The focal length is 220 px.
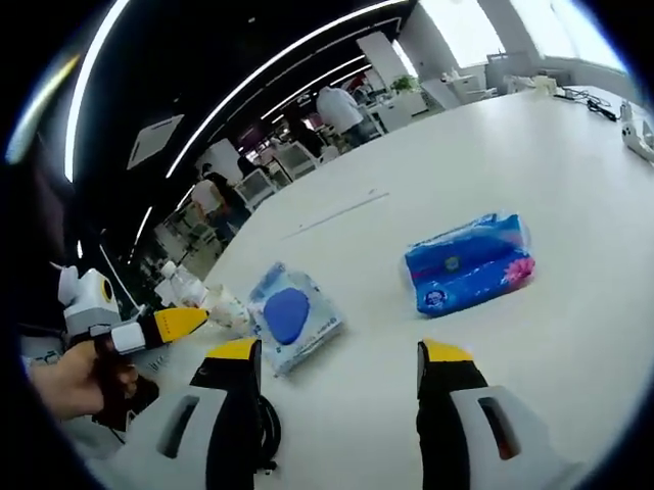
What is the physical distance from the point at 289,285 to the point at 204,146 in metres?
5.94

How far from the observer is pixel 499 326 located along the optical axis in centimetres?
13.9

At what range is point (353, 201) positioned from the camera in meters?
0.48

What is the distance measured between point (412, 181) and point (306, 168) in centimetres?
231.5

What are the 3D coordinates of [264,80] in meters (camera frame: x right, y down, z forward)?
(-1.625, -3.778, 3.512)

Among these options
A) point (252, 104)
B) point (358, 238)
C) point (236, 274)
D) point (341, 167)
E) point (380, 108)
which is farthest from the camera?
point (252, 104)

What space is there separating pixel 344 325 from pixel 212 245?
4.95m

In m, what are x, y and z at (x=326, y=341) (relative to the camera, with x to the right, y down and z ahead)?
(-0.012, 0.108, 0.236)

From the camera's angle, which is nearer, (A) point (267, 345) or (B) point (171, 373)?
(A) point (267, 345)

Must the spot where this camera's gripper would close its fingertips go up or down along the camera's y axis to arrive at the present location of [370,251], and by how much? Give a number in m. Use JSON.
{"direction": "up", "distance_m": 0.052}

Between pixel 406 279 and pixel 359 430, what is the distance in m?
0.17

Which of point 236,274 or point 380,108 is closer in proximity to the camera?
point 236,274

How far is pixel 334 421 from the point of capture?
0.15 metres

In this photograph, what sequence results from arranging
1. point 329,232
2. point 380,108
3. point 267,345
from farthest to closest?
1. point 380,108
2. point 329,232
3. point 267,345

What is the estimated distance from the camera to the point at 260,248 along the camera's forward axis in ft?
1.98

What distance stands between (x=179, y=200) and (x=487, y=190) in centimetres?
606.8

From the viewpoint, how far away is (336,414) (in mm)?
159

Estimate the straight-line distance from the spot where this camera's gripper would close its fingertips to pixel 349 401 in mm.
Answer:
94

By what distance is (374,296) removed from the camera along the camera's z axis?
251 mm

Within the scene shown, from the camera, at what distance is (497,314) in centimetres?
14.7

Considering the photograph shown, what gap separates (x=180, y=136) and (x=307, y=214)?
4.52m

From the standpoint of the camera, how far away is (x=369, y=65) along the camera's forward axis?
3.92 meters

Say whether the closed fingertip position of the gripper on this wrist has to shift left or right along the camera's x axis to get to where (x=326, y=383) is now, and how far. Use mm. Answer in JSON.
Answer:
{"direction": "left", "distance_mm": 22}

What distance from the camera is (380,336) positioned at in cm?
20.6

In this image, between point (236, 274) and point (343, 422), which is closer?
point (343, 422)

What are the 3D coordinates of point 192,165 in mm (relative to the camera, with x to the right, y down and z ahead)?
(-3727, -2159, 4363)

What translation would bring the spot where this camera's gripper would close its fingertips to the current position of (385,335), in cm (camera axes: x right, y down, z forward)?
(3.8, 3.2, 7.6)
